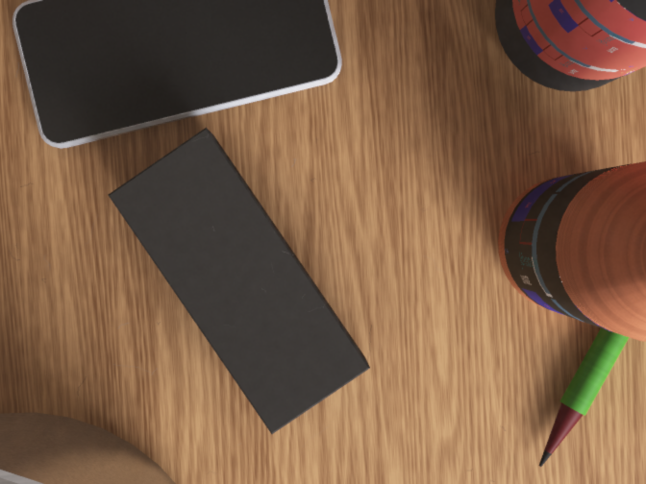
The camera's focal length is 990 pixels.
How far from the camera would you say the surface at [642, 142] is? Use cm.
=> It's roughly 48.9 centimetres from the lens.
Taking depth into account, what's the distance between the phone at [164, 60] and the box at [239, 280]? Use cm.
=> Looks like 11.5 centimetres.
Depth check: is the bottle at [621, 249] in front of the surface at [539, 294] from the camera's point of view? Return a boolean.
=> True
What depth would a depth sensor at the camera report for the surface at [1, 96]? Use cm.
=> 48.1 centimetres from the camera.
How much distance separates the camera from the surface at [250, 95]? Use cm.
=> It's roughly 47.6 centimetres from the lens.
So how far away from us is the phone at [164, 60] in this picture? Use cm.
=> Close to 47.5 centimetres.
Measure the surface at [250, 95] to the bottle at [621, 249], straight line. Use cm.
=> approx 20.7 centimetres
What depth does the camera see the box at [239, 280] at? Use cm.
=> Around 44.8 centimetres.
